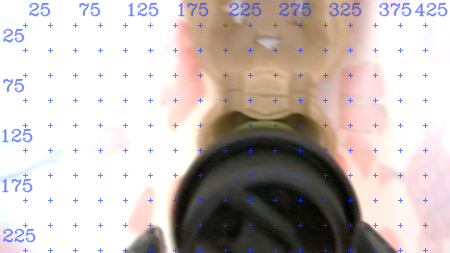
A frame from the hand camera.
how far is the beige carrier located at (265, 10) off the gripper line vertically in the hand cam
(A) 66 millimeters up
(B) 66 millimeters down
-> A
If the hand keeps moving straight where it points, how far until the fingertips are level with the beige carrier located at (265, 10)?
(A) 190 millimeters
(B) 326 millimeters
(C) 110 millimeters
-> C
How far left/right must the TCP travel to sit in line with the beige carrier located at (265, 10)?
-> 8 millimeters to the right
